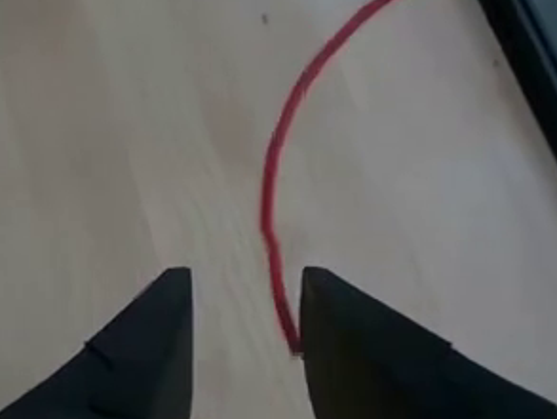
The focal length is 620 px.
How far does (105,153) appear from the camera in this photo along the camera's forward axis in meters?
0.26

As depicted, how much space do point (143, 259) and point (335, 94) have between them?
0.468 feet

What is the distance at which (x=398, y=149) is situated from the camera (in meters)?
0.34

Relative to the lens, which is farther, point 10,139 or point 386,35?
point 386,35

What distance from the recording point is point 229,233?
27.9 cm

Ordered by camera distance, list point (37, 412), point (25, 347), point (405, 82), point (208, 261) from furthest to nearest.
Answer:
point (405, 82), point (208, 261), point (25, 347), point (37, 412)

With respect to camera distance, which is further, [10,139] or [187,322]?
[10,139]

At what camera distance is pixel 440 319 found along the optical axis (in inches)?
12.51

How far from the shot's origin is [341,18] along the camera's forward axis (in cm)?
35.4

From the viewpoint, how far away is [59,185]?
0.816 ft

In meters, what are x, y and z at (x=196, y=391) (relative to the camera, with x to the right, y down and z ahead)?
(-0.034, 0.073, 0.249)

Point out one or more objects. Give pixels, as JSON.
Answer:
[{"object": "red cord", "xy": [270, 170]}]

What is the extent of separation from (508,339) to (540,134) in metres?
0.14

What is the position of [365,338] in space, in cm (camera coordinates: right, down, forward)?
(1.0, 1.6, 7.8)

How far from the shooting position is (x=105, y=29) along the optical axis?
28.2 centimetres

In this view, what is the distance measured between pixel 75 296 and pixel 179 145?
8.5 centimetres

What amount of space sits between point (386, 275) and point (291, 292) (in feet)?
0.18

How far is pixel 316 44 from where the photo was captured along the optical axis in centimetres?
33.9
